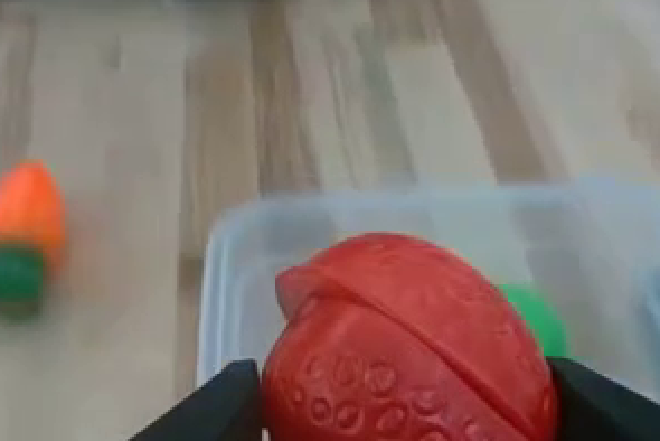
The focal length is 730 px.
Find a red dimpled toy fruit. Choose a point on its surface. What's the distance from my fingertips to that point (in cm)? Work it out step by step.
Where the fingertips would meet: pixel (402, 388), depth ≈ 10.9 cm
Red dimpled toy fruit: pixel (410, 399), depth ≈ 8.7 cm
Ahead = object depth − fingertip depth = 8.7 − 10.9 = -2.2 cm
Right of the fingertips ≈ -0.1 cm
Down from the fingertips ≈ -0.2 cm
Total distance = √(ahead² + right² + down²) = √((-2.2)² + (-0.1)² + (-0.2)²) = 2.2 cm
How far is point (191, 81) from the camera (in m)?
0.466
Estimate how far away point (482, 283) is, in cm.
10.2
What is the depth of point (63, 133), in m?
0.432
